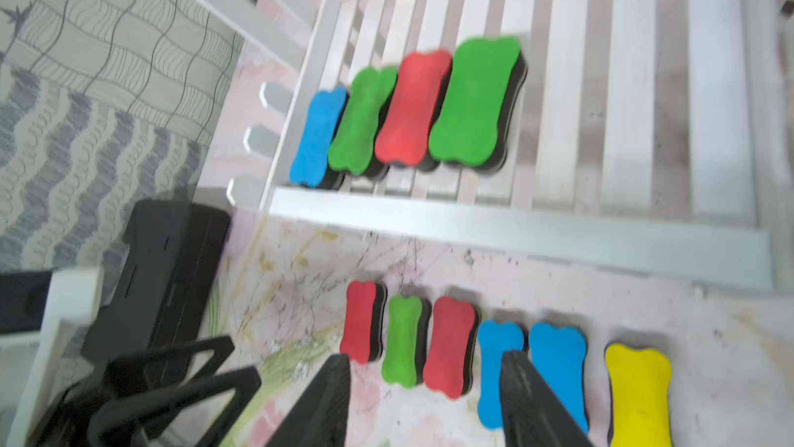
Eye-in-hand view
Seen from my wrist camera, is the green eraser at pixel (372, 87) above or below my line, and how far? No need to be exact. Up: 4 cm.
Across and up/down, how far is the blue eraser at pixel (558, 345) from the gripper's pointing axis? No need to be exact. Right: 10 cm, then down: 12 cm.
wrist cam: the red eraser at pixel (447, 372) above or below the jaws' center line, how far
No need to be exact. Down: 17 cm.
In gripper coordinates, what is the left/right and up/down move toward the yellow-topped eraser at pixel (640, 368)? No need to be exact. Right: 14 cm, then down: 11 cm.
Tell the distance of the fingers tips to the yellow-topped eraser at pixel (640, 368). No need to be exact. 20 cm.
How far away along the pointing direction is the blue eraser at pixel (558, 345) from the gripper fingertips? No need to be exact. 10 cm.
